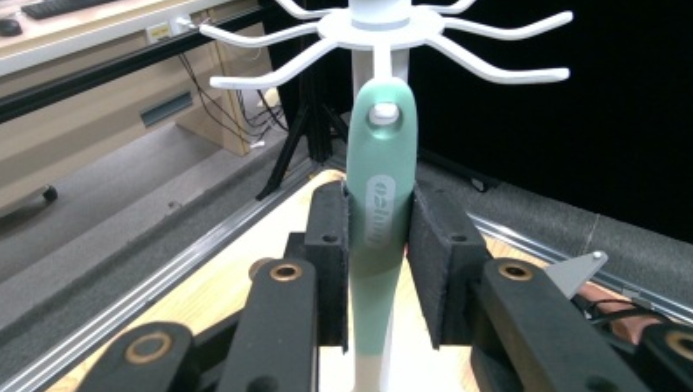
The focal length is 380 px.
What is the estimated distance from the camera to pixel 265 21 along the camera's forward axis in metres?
1.364

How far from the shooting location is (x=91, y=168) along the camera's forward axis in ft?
5.817

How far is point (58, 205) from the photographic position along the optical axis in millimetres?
1591

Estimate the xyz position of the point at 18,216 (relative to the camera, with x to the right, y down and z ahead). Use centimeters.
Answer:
(-136.9, 8.4, 154.8)

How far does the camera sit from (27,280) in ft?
4.244

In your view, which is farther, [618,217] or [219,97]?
[219,97]

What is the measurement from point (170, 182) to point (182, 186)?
7.2cm

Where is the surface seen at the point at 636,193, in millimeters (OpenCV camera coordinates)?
(964, -9, 1272)

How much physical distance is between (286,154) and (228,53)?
48.2 cm

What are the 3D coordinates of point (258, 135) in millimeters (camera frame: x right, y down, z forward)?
(-451, -308, 1924)

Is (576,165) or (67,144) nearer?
(67,144)

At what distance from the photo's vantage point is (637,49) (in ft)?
3.322

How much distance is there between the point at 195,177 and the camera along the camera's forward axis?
170.6 centimetres

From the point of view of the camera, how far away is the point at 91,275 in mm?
1309

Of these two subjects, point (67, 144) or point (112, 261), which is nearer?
point (67, 144)

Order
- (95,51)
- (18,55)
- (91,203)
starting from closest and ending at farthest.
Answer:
(18,55) < (95,51) < (91,203)

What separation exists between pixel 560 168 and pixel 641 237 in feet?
1.295

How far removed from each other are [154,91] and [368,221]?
1.495 metres

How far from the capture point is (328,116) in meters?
1.611

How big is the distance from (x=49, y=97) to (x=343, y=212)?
3.355ft

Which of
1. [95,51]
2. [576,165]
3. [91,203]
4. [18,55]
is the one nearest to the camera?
[18,55]

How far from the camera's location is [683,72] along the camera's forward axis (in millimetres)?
995

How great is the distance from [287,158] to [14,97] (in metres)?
0.927
